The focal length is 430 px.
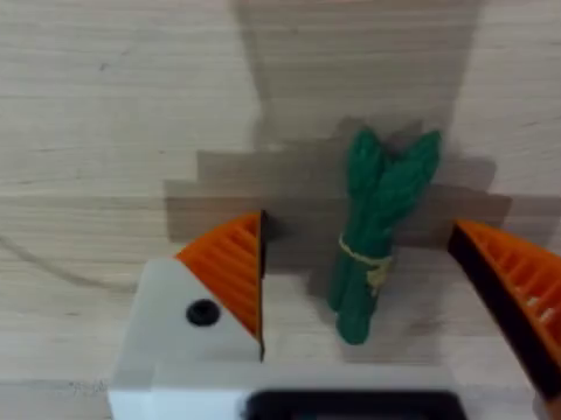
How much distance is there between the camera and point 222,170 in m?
0.181

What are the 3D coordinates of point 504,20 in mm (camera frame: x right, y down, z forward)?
(77, -65, 152)

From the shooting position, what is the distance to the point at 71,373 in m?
0.257

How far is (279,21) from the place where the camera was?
0.149m

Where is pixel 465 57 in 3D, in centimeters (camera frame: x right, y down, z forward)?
(6.7, -5.5, 15.8)

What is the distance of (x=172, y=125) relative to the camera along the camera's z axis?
0.554 ft

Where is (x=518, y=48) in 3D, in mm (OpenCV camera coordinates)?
(85, -58, 157)

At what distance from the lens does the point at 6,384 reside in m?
0.262

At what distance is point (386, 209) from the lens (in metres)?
0.164

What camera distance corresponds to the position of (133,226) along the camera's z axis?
0.196 metres

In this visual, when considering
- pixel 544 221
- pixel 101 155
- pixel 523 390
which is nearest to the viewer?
pixel 101 155

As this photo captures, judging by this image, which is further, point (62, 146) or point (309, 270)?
point (309, 270)

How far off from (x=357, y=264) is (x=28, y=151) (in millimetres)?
147

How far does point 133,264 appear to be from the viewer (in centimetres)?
20.9

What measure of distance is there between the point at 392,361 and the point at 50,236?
0.199m

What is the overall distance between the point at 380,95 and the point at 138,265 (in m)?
0.138

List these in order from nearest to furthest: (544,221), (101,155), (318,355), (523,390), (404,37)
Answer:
(404,37)
(101,155)
(544,221)
(318,355)
(523,390)

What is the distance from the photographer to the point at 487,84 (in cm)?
16.4

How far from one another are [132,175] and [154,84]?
42 mm

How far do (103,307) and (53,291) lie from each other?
1.07 inches

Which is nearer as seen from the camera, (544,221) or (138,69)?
(138,69)

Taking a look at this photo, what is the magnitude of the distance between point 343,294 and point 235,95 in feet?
0.331

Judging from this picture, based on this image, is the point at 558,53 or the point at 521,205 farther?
the point at 521,205
